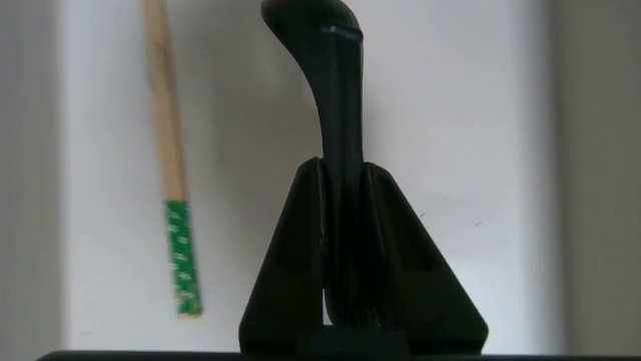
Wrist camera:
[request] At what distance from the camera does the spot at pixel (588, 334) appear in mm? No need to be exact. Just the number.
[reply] 190
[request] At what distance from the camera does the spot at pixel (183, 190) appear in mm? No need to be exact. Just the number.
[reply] 217
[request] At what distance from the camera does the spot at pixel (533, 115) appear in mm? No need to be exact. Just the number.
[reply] 212
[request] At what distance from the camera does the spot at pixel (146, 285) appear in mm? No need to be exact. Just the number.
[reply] 212
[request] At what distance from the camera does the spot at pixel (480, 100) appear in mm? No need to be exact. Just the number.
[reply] 218
